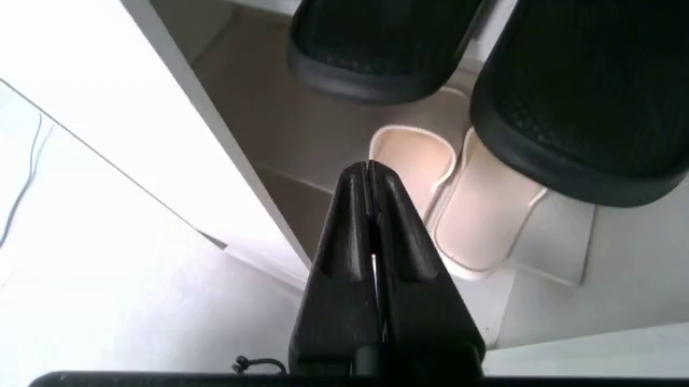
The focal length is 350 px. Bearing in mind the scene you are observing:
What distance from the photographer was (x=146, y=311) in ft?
2.58

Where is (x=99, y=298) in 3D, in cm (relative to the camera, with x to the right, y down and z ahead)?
(-56.7, 25.3, 81.7)

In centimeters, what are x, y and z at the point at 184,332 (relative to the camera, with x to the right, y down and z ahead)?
(-33.9, 30.7, 75.5)

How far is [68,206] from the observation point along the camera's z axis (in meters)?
0.94

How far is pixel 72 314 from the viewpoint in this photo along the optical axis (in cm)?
81.6

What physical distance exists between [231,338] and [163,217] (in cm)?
35.3

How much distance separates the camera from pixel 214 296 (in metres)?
0.77

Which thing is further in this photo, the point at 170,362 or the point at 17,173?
the point at 17,173

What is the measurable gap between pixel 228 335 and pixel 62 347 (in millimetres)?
402

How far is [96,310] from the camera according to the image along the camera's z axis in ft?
2.65

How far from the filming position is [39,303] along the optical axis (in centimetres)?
84.1

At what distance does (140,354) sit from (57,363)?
19.6cm

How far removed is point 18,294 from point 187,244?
1.487ft

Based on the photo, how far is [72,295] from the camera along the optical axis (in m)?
0.83

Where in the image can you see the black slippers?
(581, 97)

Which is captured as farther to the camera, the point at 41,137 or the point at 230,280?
the point at 41,137

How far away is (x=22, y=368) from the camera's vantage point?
787 millimetres
